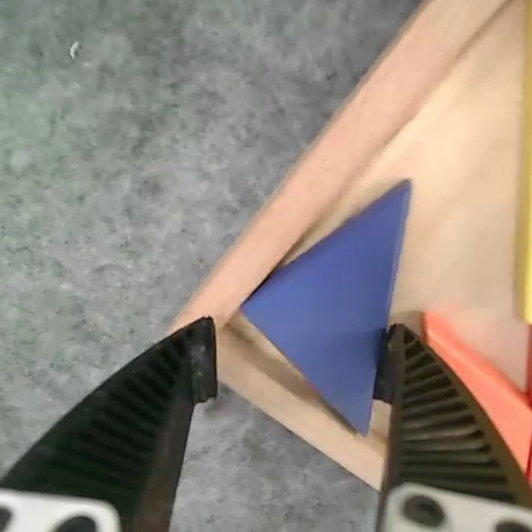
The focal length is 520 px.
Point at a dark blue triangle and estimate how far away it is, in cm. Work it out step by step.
Pixel: (322, 307)
Endpoints: (263, 284), (389, 307)
Size in pixels = sqrt((389 - 263)**2 + (307 - 284)**2) = 128 px
Real size ~ 3.1 cm
Distance from the camera = focal length * real size / size in pixels = 520 * 3.1 / 128 = 12.6 cm
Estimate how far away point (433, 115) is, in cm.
11.0
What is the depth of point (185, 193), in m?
0.127
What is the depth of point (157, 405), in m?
0.097
